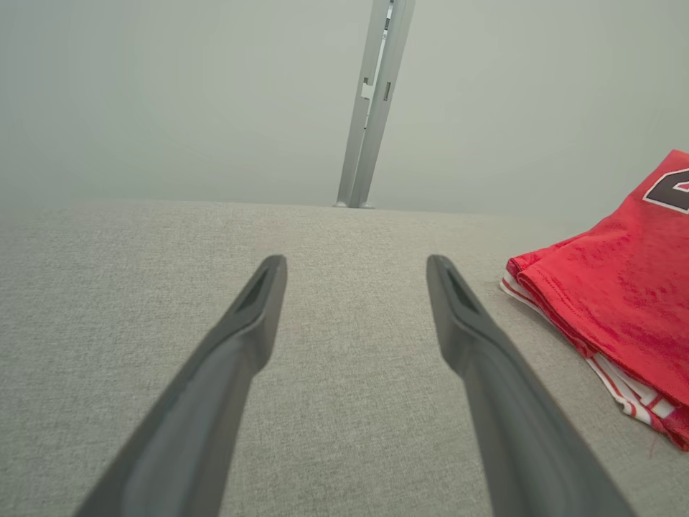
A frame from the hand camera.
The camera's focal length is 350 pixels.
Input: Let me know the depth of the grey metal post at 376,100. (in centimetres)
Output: Roughly 69.1 cm from the viewpoint.
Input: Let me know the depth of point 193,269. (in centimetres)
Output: Roughly 28.4 cm from the viewpoint.
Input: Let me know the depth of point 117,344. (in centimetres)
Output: Roughly 21.4 cm from the viewpoint.
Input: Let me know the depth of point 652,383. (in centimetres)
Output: Roughly 25.0 cm from the viewpoint.
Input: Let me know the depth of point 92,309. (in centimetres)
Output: Roughly 23.3 cm from the viewpoint.
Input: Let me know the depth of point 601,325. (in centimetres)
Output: Roughly 28.6 cm from the viewpoint.
